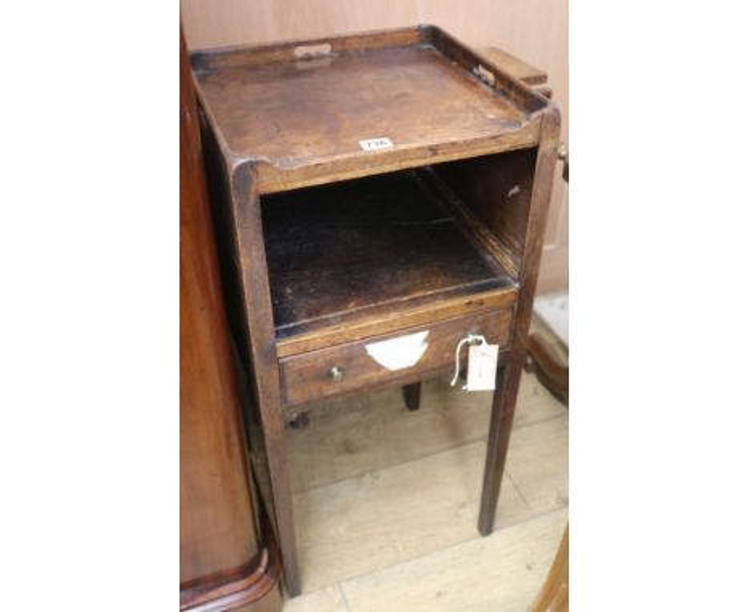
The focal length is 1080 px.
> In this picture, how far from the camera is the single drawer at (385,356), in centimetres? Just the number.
140.0
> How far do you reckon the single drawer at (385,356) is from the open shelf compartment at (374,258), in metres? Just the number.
0.145
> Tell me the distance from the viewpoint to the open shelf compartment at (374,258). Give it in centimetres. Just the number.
146.4
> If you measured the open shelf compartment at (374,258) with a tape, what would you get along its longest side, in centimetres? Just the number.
32.9
